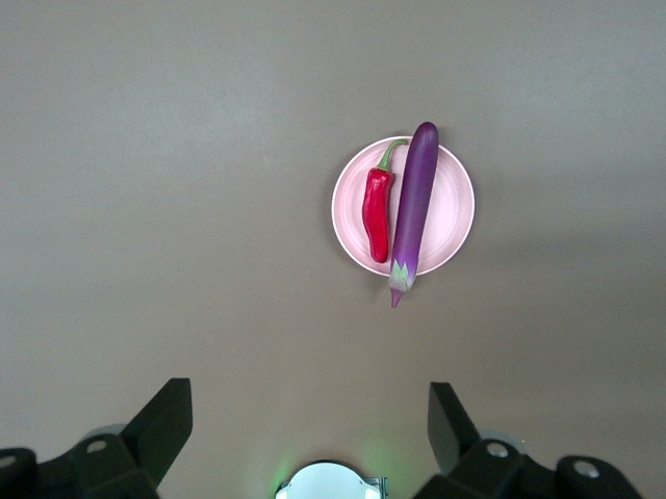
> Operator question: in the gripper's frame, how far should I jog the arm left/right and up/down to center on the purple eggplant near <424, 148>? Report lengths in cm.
right by 12.0 and up by 16.5
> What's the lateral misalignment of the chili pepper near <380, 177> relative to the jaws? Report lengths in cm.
right by 6.8
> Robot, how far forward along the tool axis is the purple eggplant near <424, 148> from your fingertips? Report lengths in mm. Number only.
360
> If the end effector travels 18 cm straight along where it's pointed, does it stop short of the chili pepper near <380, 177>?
Yes
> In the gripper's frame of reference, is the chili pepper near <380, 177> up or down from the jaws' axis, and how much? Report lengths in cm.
up by 13.1
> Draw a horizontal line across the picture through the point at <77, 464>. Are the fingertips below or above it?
Above
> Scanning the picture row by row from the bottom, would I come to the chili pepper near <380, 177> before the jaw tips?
No
